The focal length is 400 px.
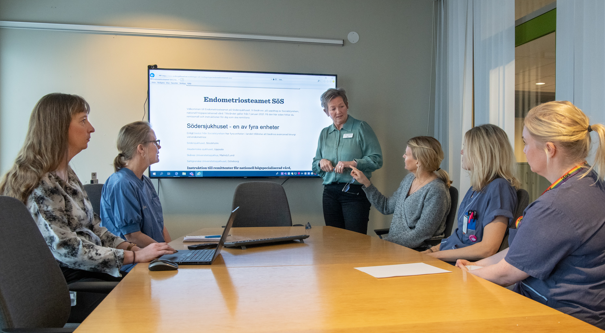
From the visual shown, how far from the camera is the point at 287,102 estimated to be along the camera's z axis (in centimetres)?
383

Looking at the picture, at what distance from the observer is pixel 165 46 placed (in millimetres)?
3757

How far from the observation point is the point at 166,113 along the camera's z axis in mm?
3665

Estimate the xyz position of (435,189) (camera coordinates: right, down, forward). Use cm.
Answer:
(75, 13, 222)

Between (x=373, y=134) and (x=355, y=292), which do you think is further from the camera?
(x=373, y=134)

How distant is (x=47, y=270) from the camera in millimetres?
1125

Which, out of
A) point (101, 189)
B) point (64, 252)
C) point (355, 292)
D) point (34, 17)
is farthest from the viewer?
point (34, 17)

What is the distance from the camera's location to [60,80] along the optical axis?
144 inches

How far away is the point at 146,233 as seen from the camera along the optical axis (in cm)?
219

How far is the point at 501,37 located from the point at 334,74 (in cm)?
151

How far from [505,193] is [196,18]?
317 centimetres

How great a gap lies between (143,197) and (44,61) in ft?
7.74

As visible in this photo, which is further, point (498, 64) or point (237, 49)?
point (237, 49)

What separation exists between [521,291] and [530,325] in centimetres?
53

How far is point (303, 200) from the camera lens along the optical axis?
397cm

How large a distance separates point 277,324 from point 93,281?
2.96 ft

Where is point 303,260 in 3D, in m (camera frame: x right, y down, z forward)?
(0.00, 0.35, 1.49)

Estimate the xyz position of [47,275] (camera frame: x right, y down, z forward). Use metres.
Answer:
(-0.72, 0.31, 1.12)

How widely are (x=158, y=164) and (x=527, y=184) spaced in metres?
3.12

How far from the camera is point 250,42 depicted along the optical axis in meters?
3.87

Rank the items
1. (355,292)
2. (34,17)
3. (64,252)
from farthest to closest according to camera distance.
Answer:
1. (34,17)
2. (64,252)
3. (355,292)

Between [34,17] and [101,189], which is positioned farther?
[34,17]

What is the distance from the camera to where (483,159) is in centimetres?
195
